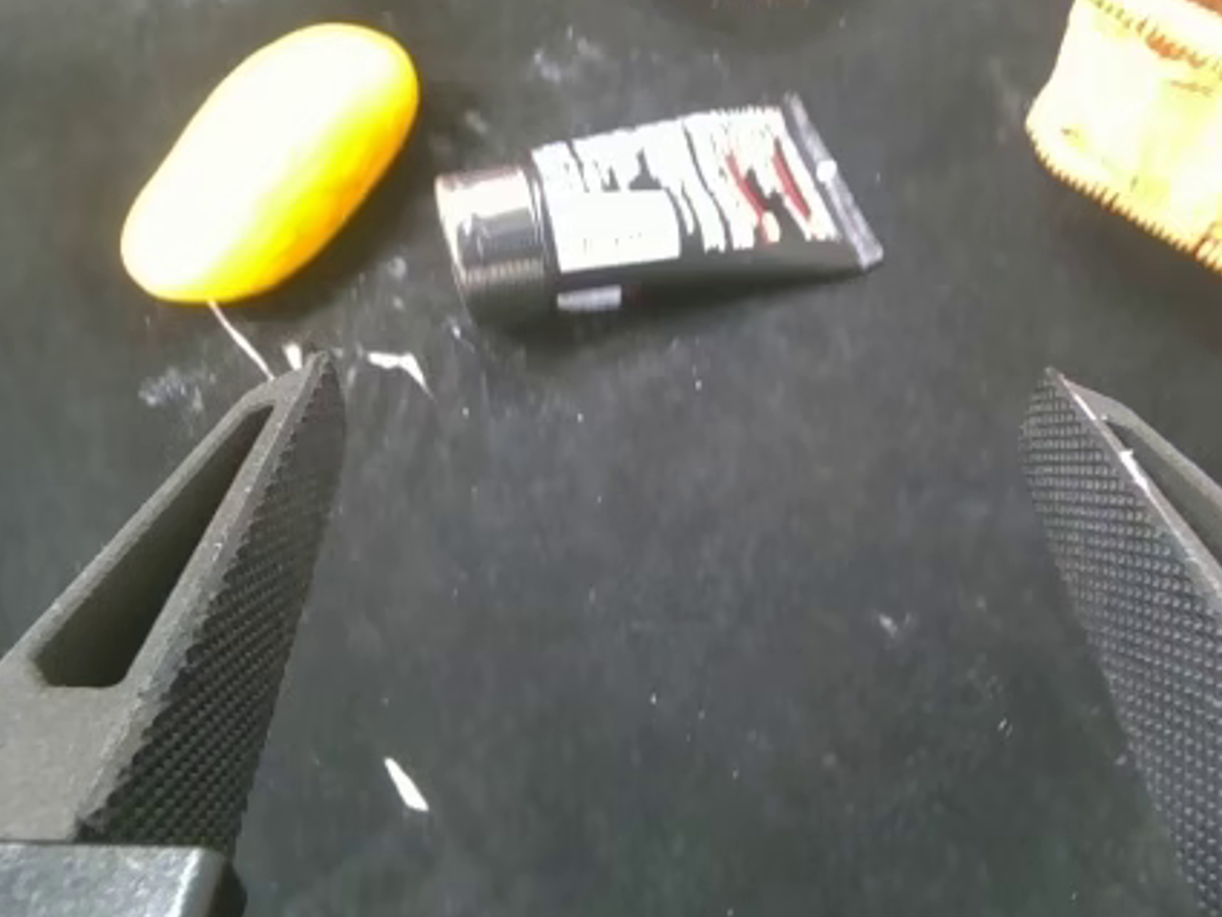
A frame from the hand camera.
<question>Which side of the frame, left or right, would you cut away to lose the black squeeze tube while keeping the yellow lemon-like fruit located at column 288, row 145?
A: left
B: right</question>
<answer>B</answer>
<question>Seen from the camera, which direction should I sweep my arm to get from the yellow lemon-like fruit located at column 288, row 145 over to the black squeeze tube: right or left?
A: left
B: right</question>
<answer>B</answer>
